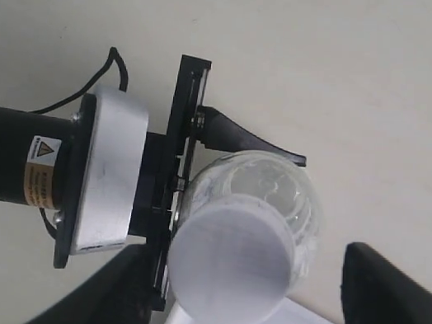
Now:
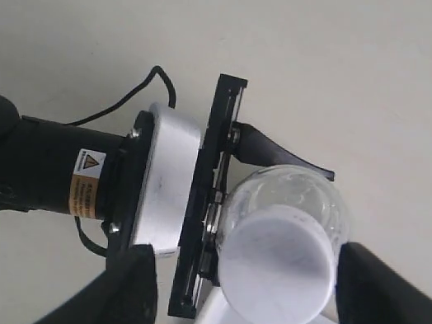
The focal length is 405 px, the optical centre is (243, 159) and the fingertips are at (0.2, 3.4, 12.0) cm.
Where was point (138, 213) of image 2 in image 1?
[81, 201]
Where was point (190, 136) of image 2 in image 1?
[137, 119]
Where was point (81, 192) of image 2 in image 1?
[36, 181]
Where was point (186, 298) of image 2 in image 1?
[155, 290]
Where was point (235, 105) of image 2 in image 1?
[200, 89]
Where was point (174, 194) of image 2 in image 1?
[121, 181]
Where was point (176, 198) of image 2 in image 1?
[123, 185]
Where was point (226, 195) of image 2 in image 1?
[188, 183]
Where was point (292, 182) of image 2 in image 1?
[257, 169]
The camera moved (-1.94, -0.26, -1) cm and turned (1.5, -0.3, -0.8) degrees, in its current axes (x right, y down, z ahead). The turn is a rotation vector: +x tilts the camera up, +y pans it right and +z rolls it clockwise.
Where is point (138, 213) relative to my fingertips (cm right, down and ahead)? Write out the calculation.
Match in image 1: (81, 201)
Lens distortion: small
Corrected for the turn = (81, 201) rotated by (-1.5, 0.3, 0.8) degrees = (82, 209)
Shift in x = 82 - 138 = -56 px
Pixels from centre = 82 - 243 = -161 px
Depth = (focal length × move right - pixels from centre × move ahead) / shift = (405 × (-1.94) - (-161) × (-1)) / (-56) = (-785.7 - 161) / (-56) = -946.7 / (-56) = 16.9 cm
Right of the camera = (x - centre x) × depth / focal length = (138 - 243) × 16.9 / 405 = -4.4 cm
Down from the camera = (y - centre y) × depth / focal length = (213 - 159) × 16.9 / 405 = 2.3 cm
Offset = (right, down, depth) - fingertips = (-4.4, 2.3, 16.9) - (0.2, 3.4, 12.0) = (-4.6, -1.1, 4.9) cm
If I closed now, would that point be between the fingertips? no
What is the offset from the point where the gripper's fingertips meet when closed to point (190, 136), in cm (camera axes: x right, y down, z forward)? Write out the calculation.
Match in image 1: (137, 119)
Lens distortion: small
Corrected for the turn = (137, 119) rotated by (-1.5, 0.3, 0.8) degrees = (140, 128)
Shift in x = 140 - 190 = -50 px
Pixels from centre = 140 - 243 = -103 px
Depth = (focal length × move right - pixels from centre × move ahead) / shift = (405 × (-1.94) - (-103) × (-1)) / (-50) = (-785.7 - 103) / (-50) = -888.7 / (-50) = 17.8 cm
Right of the camera = (x - centre x) × depth / focal length = (190 - 243) × 17.8 / 405 = -2.3 cm
Down from the camera = (y - centre y) × depth / focal length = (136 - 159) × 17.8 / 405 = -1.0 cm
Offset = (right, down, depth) - fingertips = (-2.3, -1.0, 17.8) - (0.2, 3.4, 12.0) = (-2.5, -4.4, 5.8) cm
If I closed now, would that point be between the fingertips? no
